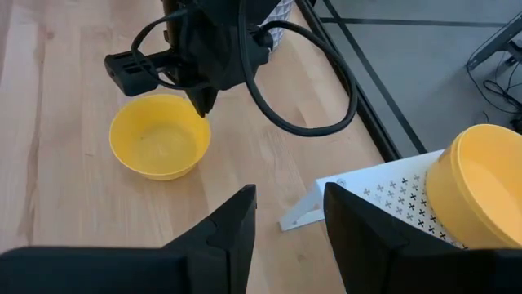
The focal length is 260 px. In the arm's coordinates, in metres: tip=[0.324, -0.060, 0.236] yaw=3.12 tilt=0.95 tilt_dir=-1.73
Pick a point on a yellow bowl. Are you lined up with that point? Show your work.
Yellow bowl: pixel (160, 131)
Spot straight below the gripper: (232, 275)
Offset right in the image ≈ -0.116 m
Offset up in the image ≈ 0.180 m
Image right, in the arm's axes = (cos(yaw), sin(yaw)) = (cos(3.12), sin(3.12)) = (-1.000, 0.022)
Image up, in the arm's axes = (-sin(yaw), cos(yaw)) = (-0.022, -1.000)
Move = offset right × image right + offset up × image up = -0.116 × (-1.000, 0.022) + 0.180 × (-0.022, -1.000) = (0.112, -0.183) m
Goal = tip + move = (0.324, -0.060) + (0.112, -0.183) = (0.436, -0.243) m
Distance to move = √(0.112² + (-0.183)²) = 0.215 m
Lined up (within 0.02 m)? 0.215 ≥ 0.02, so no
